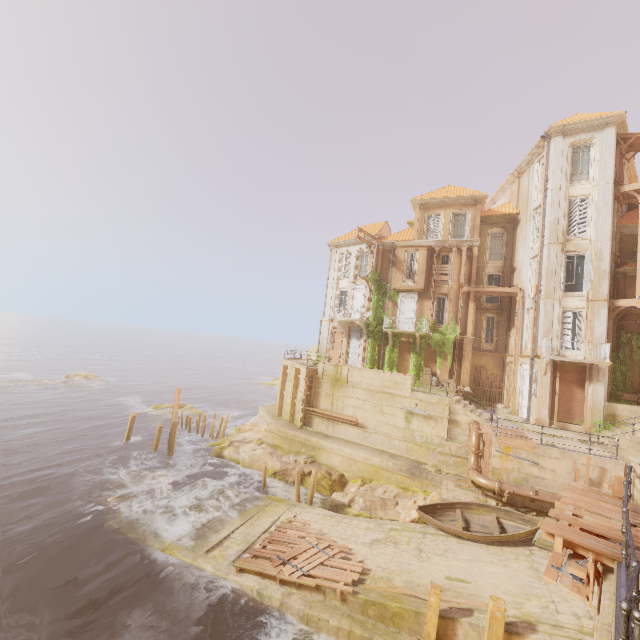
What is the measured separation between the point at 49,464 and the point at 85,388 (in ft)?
93.6

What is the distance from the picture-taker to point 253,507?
18.9 meters

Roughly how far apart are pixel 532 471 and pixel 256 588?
14.1 meters

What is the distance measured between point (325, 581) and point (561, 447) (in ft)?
43.5

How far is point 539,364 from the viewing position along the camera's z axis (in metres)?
21.3

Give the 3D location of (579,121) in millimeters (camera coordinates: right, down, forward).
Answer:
(17511, -13395, 21594)

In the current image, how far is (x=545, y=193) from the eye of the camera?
74.0 feet

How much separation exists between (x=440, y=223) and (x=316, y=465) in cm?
2302

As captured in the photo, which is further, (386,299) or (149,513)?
(386,299)

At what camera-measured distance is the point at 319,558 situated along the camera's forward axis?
13656mm

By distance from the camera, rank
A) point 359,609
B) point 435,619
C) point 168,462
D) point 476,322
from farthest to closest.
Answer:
point 476,322
point 168,462
point 359,609
point 435,619

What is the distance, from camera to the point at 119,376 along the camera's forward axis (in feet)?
211

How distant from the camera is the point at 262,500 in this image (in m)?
19.9

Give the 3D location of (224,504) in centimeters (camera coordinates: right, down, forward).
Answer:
(-568, 1098, 1905)

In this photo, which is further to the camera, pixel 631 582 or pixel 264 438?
pixel 264 438

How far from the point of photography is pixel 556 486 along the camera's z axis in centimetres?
1580

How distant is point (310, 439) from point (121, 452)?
1646 centimetres

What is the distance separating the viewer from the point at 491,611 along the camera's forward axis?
31.9 feet

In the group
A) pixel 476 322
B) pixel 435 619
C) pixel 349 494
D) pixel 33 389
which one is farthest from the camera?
pixel 33 389

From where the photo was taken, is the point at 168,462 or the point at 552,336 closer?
the point at 552,336

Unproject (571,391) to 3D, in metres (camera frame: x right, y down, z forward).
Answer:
(16.22, 4.61, 20.64)

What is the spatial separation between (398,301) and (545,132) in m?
16.1

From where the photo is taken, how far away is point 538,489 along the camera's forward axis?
16.1 meters
